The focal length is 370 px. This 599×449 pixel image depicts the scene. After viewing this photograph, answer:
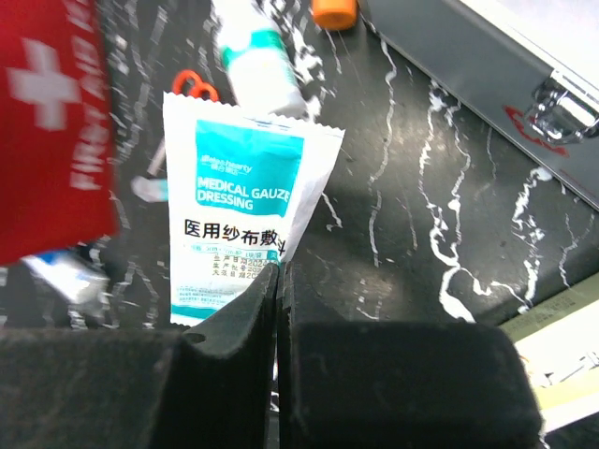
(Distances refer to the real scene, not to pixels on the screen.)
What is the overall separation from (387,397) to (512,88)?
17.3cm

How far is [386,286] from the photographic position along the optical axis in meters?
0.265

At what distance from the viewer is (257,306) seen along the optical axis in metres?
0.094

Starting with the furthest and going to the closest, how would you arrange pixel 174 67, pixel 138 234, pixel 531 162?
pixel 138 234 > pixel 174 67 > pixel 531 162

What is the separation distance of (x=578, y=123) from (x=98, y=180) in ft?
0.746

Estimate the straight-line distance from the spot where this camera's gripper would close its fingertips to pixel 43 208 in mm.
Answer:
129

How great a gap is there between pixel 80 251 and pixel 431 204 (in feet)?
1.042

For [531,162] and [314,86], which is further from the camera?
[314,86]

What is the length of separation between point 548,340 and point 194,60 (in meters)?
0.314

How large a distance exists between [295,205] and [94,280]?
275 millimetres

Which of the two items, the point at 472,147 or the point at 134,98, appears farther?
the point at 134,98

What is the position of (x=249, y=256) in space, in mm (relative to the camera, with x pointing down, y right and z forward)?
(11, -20, 146)

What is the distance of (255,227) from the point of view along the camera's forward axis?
13.7 centimetres

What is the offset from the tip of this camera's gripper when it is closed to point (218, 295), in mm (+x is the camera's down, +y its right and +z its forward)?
(12, -26, 6)

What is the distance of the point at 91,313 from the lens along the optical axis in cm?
35.3

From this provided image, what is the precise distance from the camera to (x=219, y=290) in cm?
15.5

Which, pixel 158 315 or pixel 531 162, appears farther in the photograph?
pixel 158 315

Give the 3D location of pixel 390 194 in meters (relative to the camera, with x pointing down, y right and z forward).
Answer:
(-0.024, 0.064, 0.258)

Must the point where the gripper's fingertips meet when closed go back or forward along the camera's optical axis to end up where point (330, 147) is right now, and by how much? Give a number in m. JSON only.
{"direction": "back", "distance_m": 0.029}

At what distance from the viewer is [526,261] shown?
9.30 inches

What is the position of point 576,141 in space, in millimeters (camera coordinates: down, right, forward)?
(-34, 107, 141)

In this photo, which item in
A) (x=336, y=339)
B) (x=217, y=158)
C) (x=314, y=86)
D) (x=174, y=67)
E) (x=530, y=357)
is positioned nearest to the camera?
(x=336, y=339)

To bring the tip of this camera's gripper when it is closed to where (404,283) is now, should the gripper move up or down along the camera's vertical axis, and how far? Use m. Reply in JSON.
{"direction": "down", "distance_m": 0.023}

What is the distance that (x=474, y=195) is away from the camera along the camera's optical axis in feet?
0.794

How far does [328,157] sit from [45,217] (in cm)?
15.5

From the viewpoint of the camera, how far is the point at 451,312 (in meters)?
0.253

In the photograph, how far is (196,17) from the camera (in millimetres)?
291
